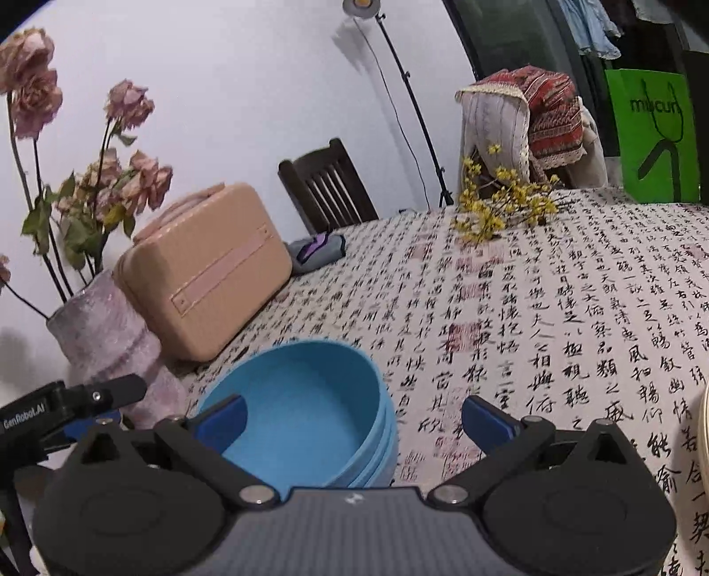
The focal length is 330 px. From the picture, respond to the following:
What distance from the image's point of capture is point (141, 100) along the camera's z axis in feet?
1.03

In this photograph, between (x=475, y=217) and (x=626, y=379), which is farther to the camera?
(x=475, y=217)

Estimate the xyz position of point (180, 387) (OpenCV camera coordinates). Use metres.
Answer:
(-0.278, 0.108, 0.464)

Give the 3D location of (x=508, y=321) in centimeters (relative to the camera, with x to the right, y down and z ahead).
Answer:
(18.1, 0.2, 36.2)

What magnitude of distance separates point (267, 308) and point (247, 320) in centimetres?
5.8

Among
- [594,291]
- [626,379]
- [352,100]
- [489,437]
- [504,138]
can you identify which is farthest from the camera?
[352,100]

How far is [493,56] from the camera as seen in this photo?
136.9 centimetres

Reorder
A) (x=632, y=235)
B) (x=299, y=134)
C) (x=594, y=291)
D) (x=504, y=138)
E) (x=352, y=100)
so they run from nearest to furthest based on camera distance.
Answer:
(x=594, y=291)
(x=632, y=235)
(x=504, y=138)
(x=299, y=134)
(x=352, y=100)

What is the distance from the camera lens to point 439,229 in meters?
0.65

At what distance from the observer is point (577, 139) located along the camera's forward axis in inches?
32.32

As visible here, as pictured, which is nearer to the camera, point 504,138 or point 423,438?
point 423,438

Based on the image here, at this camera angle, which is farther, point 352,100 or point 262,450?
point 352,100

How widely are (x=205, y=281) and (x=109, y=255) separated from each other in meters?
0.21

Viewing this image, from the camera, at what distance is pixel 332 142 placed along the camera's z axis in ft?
3.90

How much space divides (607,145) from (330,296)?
272.1 centimetres

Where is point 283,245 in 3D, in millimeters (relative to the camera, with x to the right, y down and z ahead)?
(-153, -157, 680)

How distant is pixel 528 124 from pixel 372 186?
32.93 inches

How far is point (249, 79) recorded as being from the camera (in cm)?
82.9

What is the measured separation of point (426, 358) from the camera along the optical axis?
0.37 m

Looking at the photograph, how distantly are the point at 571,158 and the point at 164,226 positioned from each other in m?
1.22

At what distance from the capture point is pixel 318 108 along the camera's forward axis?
3.825 ft

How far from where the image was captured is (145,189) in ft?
1.07

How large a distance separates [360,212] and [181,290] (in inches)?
36.98
